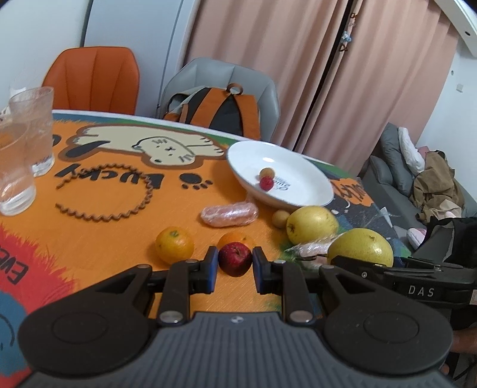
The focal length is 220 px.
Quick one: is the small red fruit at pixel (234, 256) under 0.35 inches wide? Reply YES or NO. NO
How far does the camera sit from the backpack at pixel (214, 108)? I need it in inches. 29
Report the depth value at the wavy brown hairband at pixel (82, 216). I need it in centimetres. 22
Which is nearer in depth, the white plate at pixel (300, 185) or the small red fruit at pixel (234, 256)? small red fruit
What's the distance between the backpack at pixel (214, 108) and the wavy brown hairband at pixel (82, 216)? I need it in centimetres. 63
